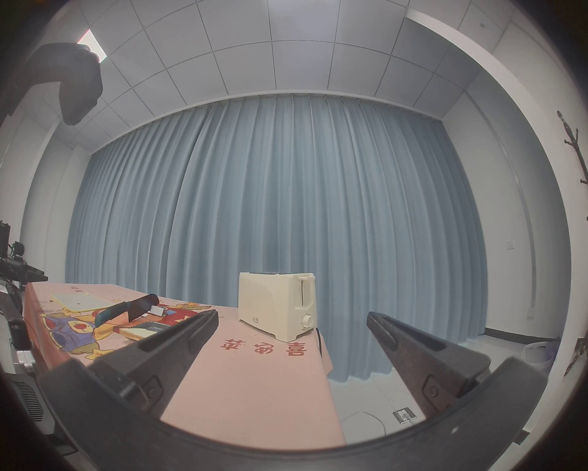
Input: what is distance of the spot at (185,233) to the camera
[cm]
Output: 120.4cm.
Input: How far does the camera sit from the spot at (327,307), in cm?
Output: 107.4cm.
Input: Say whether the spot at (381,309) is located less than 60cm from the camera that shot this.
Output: No.
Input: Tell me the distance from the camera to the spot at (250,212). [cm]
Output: 121.6cm.
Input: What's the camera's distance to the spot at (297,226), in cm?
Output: 118.4cm.
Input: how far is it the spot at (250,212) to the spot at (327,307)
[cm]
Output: 91.9cm.
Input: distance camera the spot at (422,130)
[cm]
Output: 137.0cm.
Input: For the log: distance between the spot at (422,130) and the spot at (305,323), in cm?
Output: 235.3cm.
